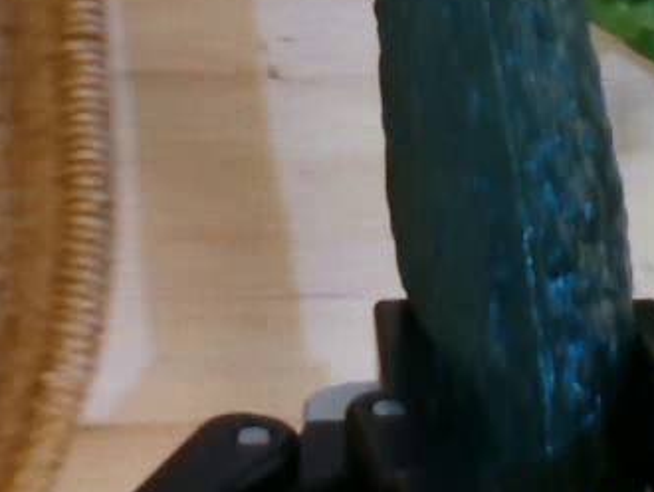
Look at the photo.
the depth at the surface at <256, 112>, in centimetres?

roughly 33.9 cm

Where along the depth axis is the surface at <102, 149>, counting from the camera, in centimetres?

roughly 25.1 cm

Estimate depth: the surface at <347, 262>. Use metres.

roughly 0.338 m

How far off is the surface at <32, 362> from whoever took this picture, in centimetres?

roughly 25.3 cm

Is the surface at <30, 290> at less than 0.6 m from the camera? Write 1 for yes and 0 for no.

1

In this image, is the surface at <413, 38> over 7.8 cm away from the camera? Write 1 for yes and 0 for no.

1

